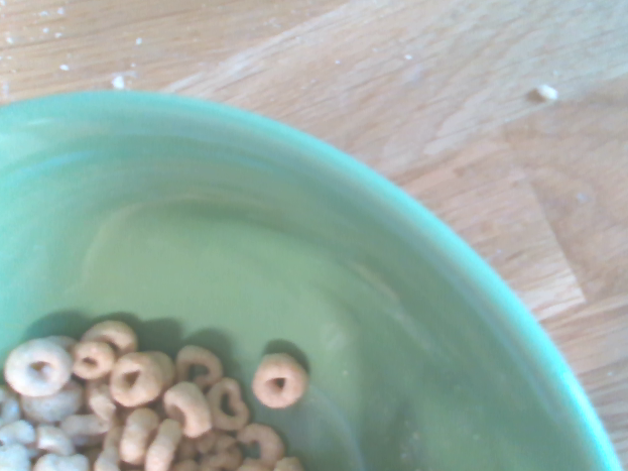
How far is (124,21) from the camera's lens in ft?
0.590

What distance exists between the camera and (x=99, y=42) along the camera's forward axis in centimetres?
18.0

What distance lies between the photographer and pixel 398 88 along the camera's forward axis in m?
0.162

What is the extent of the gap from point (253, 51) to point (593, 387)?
0.402 ft

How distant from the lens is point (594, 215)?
0.149m

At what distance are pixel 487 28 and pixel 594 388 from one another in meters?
0.093

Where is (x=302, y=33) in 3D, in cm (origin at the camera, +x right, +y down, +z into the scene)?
(-0.3, -5.6, 16.9)

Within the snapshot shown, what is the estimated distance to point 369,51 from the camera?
165mm

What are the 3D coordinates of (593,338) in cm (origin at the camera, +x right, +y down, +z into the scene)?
(6.6, 2.4, 14.5)

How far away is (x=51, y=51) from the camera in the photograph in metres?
0.183

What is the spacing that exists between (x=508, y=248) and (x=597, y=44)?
56 mm

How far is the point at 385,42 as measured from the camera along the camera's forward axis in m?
0.165

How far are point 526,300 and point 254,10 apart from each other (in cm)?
10.7

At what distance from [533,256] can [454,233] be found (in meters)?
0.020

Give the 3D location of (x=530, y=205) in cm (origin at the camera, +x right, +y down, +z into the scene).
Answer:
(5.4, -0.8, 15.2)

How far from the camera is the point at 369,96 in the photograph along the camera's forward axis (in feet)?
0.537

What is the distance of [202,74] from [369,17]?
0.161 feet

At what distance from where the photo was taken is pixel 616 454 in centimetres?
14.1
